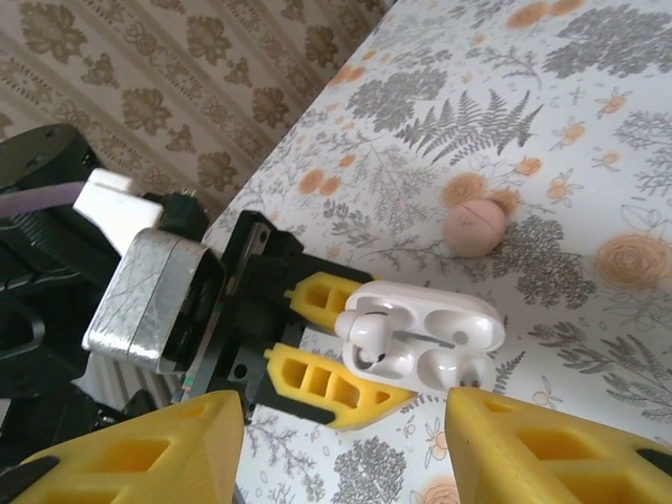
<question>Which lateral direction in the image, right or left, should the charging case at (441,327) be shifted to align with the gripper?</question>
<answer>left</answer>
<question>Looking at the picture, are the fingertips to the right or to the left of the standing earbud?</question>
<answer>left</answer>
<question>To head to the round pinkish disc, should the charging case at (441,327) move down or up in the image?</question>
<answer>up</answer>
<question>To line up with the round pinkish disc, does the gripper go right or left?</question>
<answer>right</answer>
<question>If the round pinkish disc were pushed to the charging case at (441,327), would it move closer to the viewer or farther from the viewer?</question>
<answer>closer</answer>
<question>If someone slid the round pinkish disc over to the standing earbud, would it travel up or down in the frame?</question>
<answer>down</answer>
<question>Does a forward move of 5 inches leave the gripper's fingertips short of the standing earbud?</question>
<answer>no</answer>
